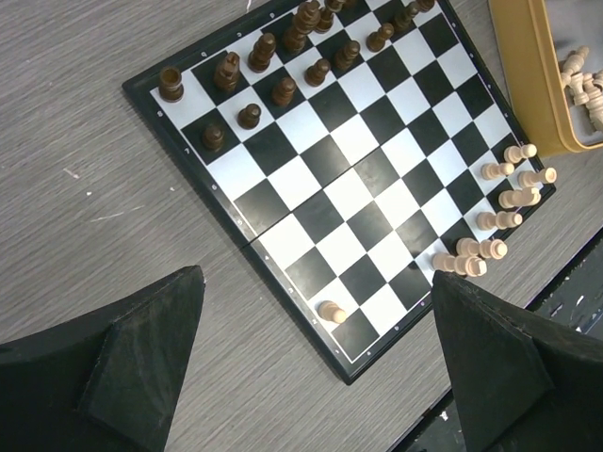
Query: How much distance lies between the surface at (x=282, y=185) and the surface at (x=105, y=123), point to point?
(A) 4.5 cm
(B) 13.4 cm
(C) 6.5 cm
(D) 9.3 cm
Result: (B)
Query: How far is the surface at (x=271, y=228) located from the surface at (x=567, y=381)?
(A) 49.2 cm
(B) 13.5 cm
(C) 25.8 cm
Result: (C)
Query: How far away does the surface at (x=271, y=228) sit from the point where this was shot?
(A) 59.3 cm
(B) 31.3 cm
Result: (B)
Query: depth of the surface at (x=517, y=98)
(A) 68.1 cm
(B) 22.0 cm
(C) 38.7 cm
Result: (C)
